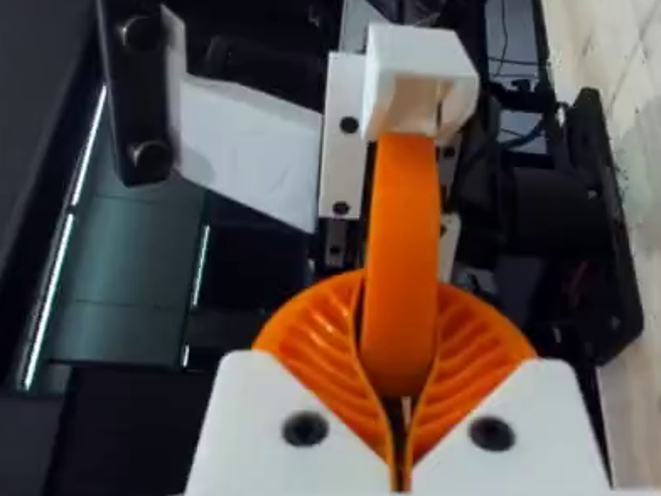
farther one between the spot at pixel (250, 154) and the spot at pixel (208, 245) ... spot at pixel (208, 245)
estimated depth of the spot at pixel (624, 12) (metres) ... 0.42
sensor-to-spot at pixel (587, 49) distance (metres) ... 0.48
